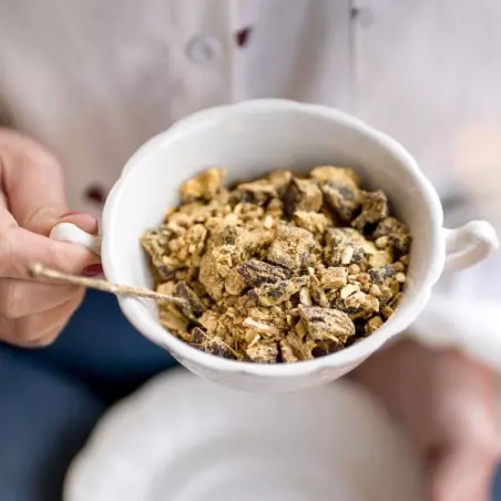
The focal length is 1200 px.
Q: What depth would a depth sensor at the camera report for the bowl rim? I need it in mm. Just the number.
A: 369
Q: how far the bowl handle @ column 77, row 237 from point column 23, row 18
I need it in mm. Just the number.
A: 124
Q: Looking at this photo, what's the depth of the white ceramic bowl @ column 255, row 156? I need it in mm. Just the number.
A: 437
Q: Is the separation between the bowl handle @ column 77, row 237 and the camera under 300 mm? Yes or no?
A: no
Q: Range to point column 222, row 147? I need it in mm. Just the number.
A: 431
